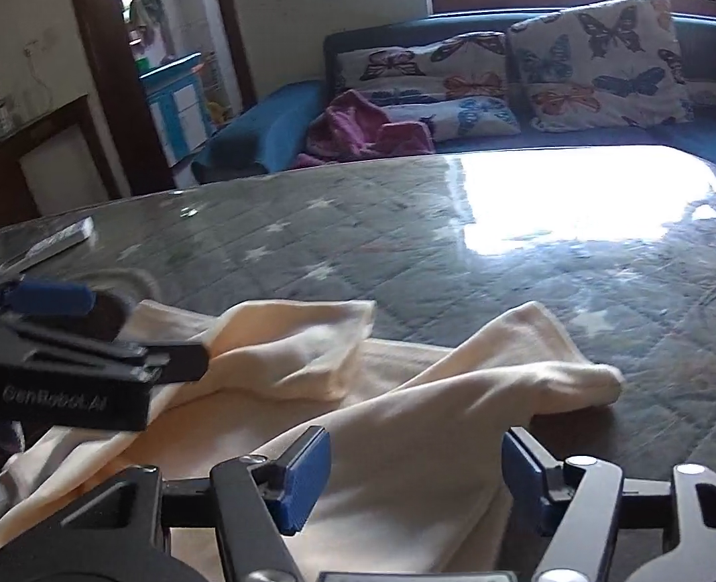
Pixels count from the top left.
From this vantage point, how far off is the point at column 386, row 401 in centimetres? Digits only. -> 20.6
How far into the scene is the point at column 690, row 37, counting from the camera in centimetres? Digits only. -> 132.7
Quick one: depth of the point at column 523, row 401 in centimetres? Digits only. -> 17.6
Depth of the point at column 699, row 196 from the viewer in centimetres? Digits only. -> 34.3
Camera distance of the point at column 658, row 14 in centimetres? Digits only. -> 127.6
